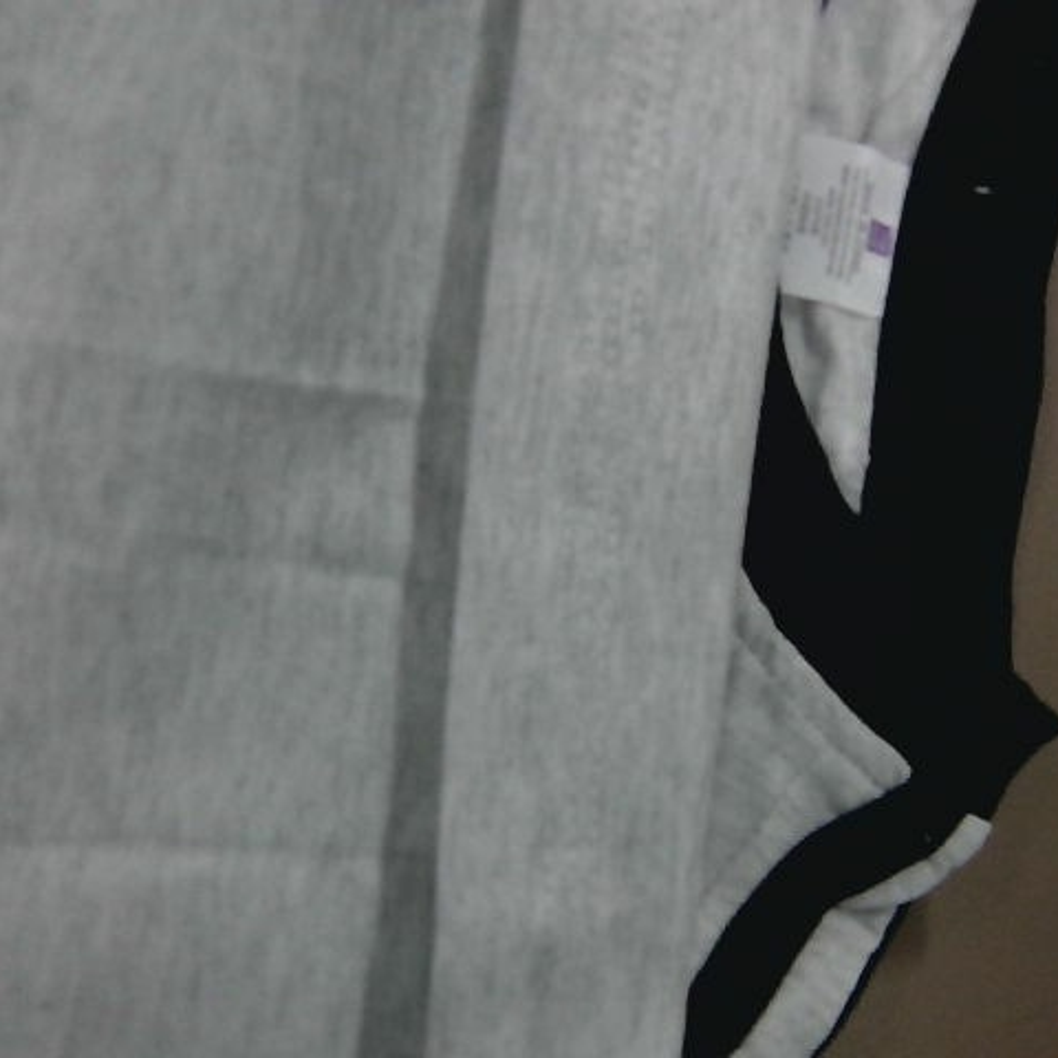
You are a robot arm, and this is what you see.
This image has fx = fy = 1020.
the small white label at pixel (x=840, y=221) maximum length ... 0.025 meters.
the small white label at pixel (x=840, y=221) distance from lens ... 0.157 meters.
